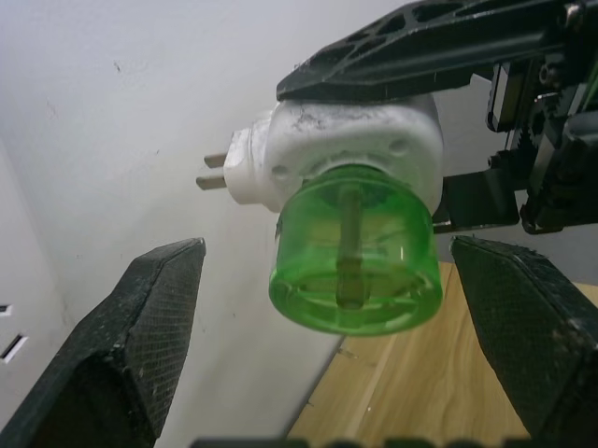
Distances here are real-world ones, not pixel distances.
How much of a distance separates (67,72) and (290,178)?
0.12 m

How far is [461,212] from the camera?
0.13 meters

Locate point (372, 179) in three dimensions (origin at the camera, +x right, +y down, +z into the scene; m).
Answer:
(0.019, -0.011, 0.095)

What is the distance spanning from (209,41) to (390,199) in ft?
0.58

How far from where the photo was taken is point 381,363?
0.39 metres

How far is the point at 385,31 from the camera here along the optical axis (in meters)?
0.09

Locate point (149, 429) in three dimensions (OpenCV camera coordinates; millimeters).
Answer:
(-27, 37, 66)

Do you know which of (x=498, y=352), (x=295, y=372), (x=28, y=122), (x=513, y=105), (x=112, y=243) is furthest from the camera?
(x=295, y=372)

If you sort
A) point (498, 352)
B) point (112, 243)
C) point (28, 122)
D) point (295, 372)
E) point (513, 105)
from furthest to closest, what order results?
1. point (295, 372)
2. point (112, 243)
3. point (28, 122)
4. point (513, 105)
5. point (498, 352)

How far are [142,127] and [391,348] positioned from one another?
345mm

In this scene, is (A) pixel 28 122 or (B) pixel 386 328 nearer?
(B) pixel 386 328

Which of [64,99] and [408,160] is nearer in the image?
[408,160]

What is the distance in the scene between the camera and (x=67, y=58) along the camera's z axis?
15.1 cm

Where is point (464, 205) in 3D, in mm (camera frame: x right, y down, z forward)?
(57, -6, 127)

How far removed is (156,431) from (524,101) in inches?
4.93

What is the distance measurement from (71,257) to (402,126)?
0.14 meters

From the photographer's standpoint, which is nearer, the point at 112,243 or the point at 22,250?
the point at 22,250

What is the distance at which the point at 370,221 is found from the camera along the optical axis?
9.0 cm

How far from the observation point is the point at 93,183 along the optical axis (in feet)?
0.54

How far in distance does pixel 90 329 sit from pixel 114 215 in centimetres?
12.7

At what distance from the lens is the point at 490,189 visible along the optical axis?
0.409 ft

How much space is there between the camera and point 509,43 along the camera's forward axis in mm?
83

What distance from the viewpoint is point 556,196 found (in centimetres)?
10.6
